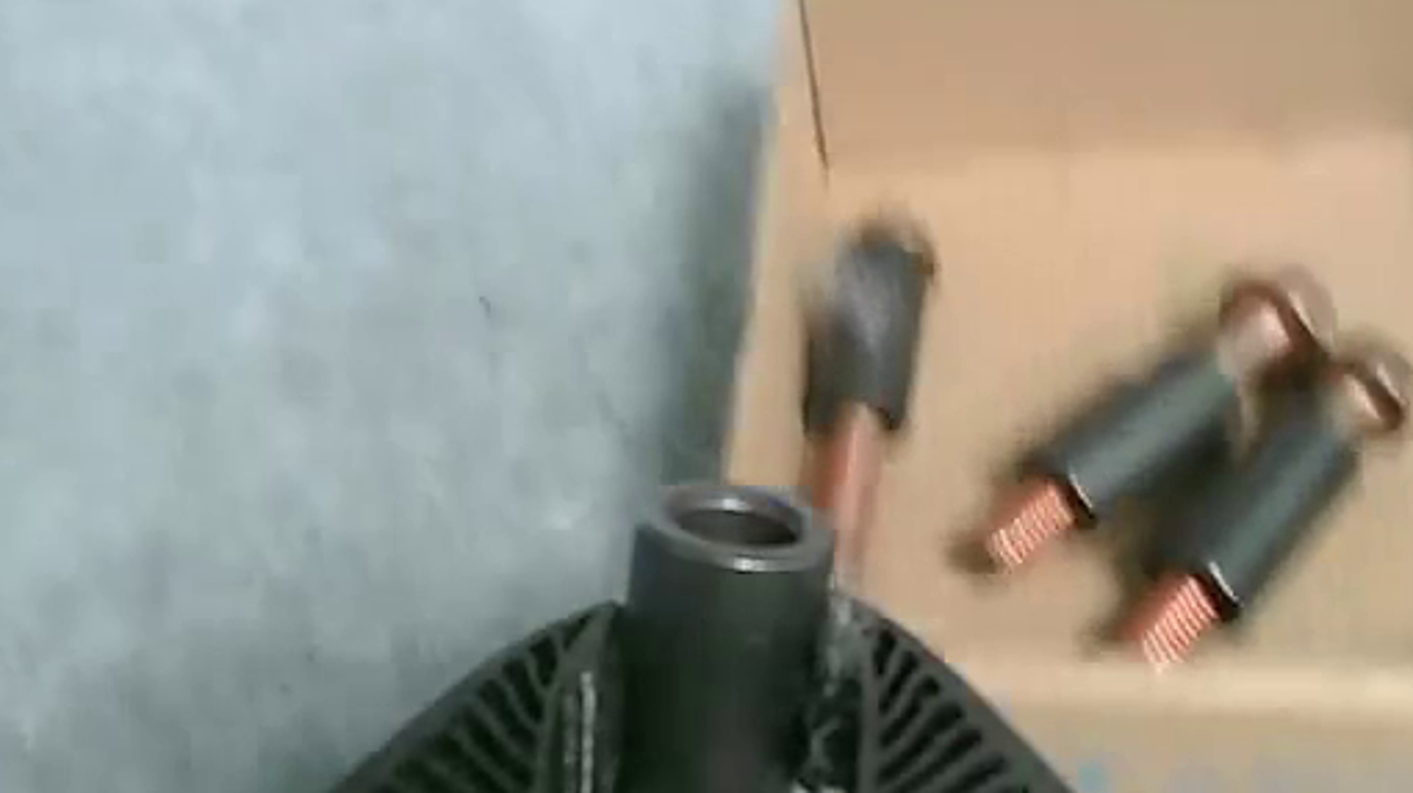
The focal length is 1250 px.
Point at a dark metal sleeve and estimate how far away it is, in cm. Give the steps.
Position in the image: (718, 630)
Edge pixels: (619, 678), (804, 710)
Size in pixels = √((804 − 619)² + (710 − 678)²) = 188 px
True size ≈ 1.8 cm
Distance from the camera = focal length × true size / size in pixels = 1250 × 1.8 / 188 = 12.0 cm
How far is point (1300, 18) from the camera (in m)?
0.23
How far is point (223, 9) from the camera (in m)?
0.34
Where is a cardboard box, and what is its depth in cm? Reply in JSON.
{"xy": [1117, 117], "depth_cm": 25.1}
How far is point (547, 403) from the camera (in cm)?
23.9
